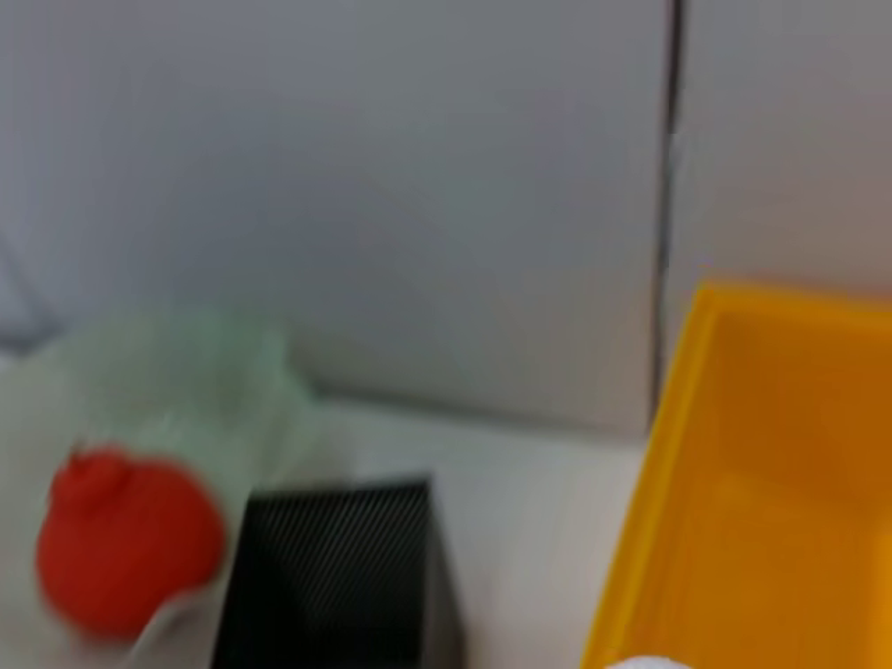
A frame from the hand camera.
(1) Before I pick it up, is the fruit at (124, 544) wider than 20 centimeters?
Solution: no
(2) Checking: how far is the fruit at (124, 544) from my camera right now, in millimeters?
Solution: 387 millimeters
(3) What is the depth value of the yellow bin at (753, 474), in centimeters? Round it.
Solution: 40 centimeters
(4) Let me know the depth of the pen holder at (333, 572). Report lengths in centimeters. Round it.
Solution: 35 centimeters
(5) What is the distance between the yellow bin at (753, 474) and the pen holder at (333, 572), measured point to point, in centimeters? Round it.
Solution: 20 centimeters
